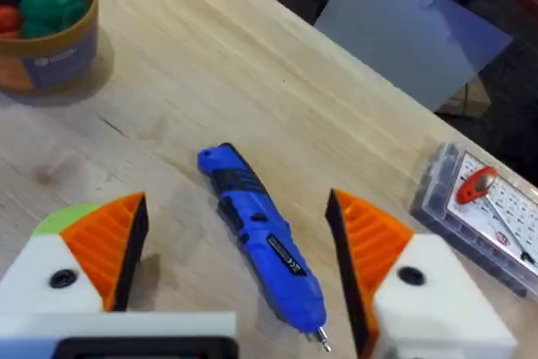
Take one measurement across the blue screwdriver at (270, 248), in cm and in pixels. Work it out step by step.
True span ≈ 4.5 cm
Opposite edges: (250, 259), (291, 237)
Span in pixels = √((291 - 250)² + (259 - 237)²) = 47 px
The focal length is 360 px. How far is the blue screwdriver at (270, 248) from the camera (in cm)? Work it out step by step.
Distance from the camera = focal length · true span / span in pixels = 360 · 4.5 / 47 = 34.5 cm
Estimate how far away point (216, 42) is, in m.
0.48
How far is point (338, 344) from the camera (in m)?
0.37
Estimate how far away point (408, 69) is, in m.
1.41
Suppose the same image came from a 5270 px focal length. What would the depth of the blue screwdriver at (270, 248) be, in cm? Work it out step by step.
Distance from the camera = focal length · true span / span in pixels = 5270 · 4.5 / 47 = 504.6 cm
